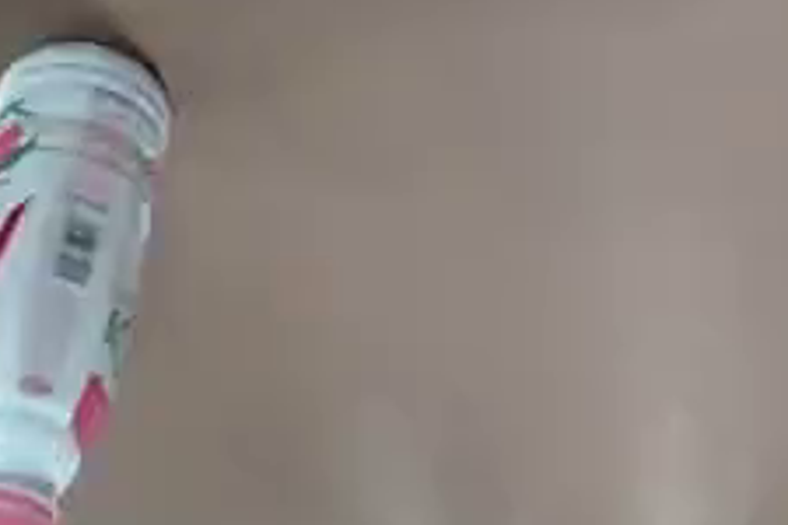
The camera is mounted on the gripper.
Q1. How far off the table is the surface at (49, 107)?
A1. around 3.6 cm

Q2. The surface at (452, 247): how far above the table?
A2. around 0.0 cm

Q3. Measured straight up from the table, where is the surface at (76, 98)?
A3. around 3.1 cm

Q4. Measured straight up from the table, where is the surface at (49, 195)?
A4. around 7.6 cm

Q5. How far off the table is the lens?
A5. around 37.5 cm

